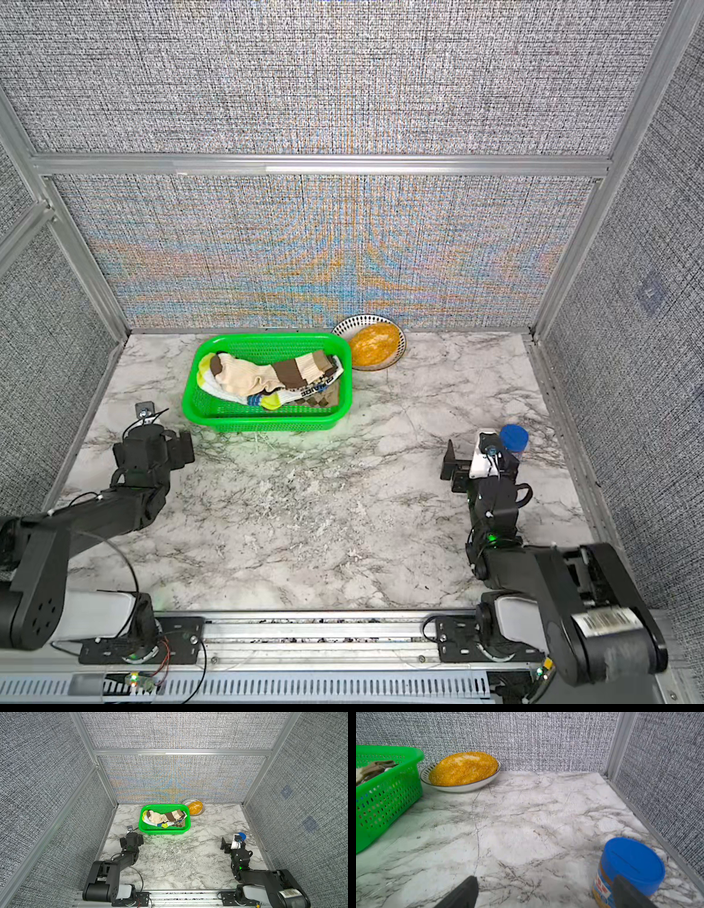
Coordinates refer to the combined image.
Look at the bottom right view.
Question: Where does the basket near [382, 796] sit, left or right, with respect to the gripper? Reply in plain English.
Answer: To bring the tool in line with the basket near [382, 796], nudge it left.

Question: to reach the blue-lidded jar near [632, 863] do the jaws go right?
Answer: Yes

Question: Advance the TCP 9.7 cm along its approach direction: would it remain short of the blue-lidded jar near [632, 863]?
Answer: No

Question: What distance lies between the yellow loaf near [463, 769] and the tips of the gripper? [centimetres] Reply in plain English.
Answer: Distance from the fingertips to the yellow loaf near [463, 769]: 35.1 cm.

